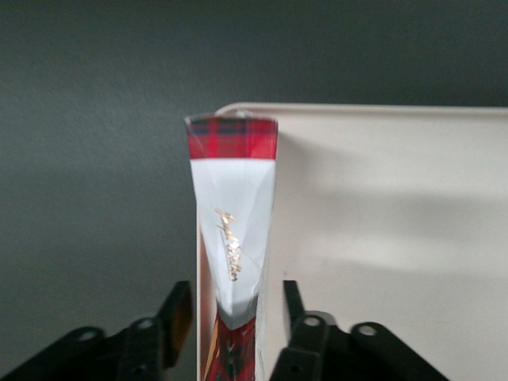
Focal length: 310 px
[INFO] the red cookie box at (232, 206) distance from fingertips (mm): 57
